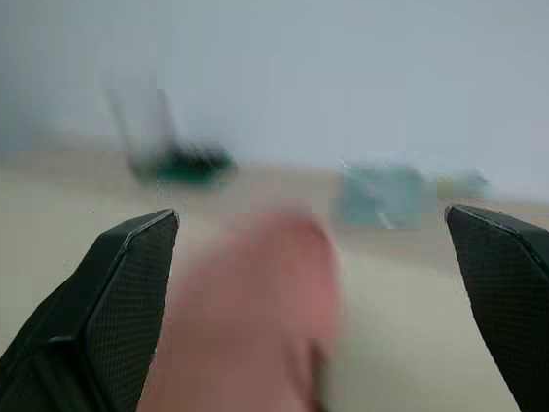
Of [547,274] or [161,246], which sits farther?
[161,246]

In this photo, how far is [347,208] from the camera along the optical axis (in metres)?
0.504

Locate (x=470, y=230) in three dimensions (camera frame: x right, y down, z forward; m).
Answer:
(0.046, 0.006, 0.090)

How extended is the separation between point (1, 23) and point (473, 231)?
1.036 metres

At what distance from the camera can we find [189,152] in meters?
0.719

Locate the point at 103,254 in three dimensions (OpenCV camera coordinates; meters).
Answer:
(-0.031, 0.009, 0.070)

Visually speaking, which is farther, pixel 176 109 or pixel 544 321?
pixel 176 109

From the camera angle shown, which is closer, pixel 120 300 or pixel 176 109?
pixel 120 300

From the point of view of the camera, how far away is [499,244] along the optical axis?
77 mm

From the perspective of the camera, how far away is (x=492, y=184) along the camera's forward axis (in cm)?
53.7

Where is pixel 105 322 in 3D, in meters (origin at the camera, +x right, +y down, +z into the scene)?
(-0.027, 0.019, 0.062)

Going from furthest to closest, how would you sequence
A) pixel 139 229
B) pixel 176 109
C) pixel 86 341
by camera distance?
pixel 176 109, pixel 139 229, pixel 86 341

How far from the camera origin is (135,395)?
0.074 meters

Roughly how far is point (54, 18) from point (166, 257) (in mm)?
882

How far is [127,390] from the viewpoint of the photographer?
0.229 ft

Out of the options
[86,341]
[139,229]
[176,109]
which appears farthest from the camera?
[176,109]

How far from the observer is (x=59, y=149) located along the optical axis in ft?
2.703

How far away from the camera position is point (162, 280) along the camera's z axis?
3.59 inches

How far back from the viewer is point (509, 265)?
7.4 cm

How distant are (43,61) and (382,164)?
743 millimetres

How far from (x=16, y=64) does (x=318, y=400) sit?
0.951 m

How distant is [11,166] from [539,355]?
922 mm

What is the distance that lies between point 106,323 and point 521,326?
0.074 m
